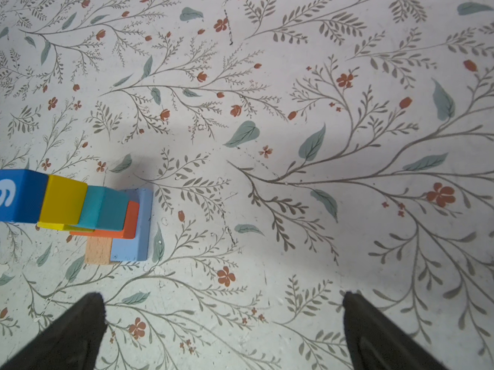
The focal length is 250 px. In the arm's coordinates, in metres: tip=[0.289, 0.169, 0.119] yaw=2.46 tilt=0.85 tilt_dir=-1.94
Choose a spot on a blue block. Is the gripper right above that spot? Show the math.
Blue block: pixel (17, 186)
Spot straight below the gripper: (268, 282)
Gap right in the picture ≈ -0.127 m
Gap up in the picture ≈ 0.055 m
Picture right, in the arm's axes = (cos(yaw), sin(yaw)) = (cos(2.46), sin(2.46)) = (-0.777, 0.630)
Picture up, in the arm's axes = (-sin(yaw), cos(yaw)) = (-0.630, -0.777)
Move = gap right × picture right + gap up × picture up = -0.127 × (-0.777, 0.630) + 0.055 × (-0.630, -0.777) = (0.064, -0.123) m
Goal = tip + move = (0.289, 0.169) + (0.064, -0.123) = (0.353, 0.046) m
Length of the move = √(0.064² + (-0.123)²) = 0.139 m
Lined up (within 0.02 m)? 0.139 ≥ 0.02, so no
